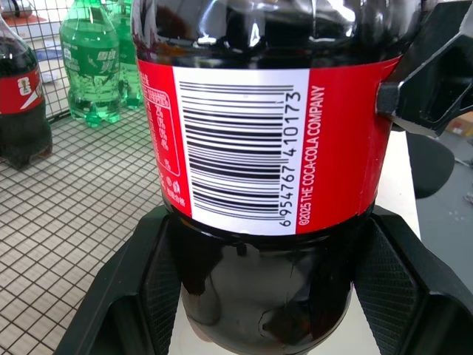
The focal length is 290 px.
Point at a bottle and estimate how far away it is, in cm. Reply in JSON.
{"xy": [89, 38], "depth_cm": 29.4}
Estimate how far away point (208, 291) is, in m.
0.079
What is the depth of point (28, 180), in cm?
28.1
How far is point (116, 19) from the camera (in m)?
0.319
